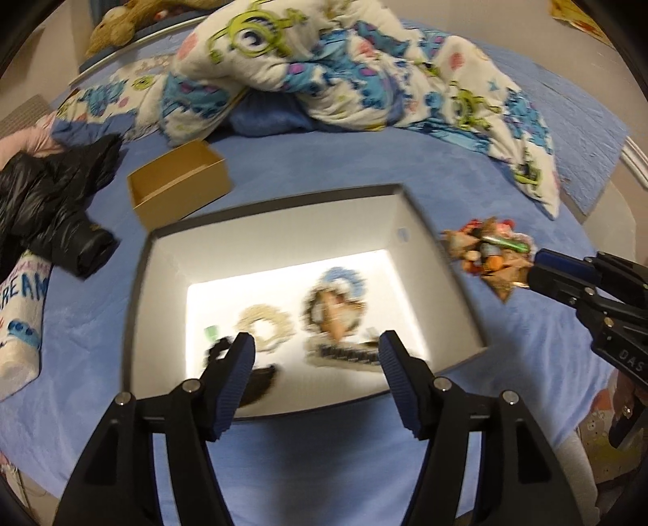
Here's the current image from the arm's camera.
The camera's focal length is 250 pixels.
Input: What depth would a depth sensor at the camera report for point (116, 183)?
a. 54 cm
b. 110 cm
c. 221 cm
Output: a. 54 cm
Input: Find the depth of point (219, 212).
a. 92 cm
b. 48 cm
c. 25 cm
d. 174 cm
Output: c. 25 cm
Input: So which is further, point (327, 158) or point (155, 443)?
a. point (327, 158)
b. point (155, 443)
Output: a. point (327, 158)
Input: Do you think point (397, 143) or point (146, 219) is closer to the camera?
a. point (397, 143)
b. point (146, 219)
Output: b. point (146, 219)
Input: depth from camera for point (349, 242)
a. 63 cm
b. 33 cm
c. 17 cm
d. 9 cm
Output: b. 33 cm
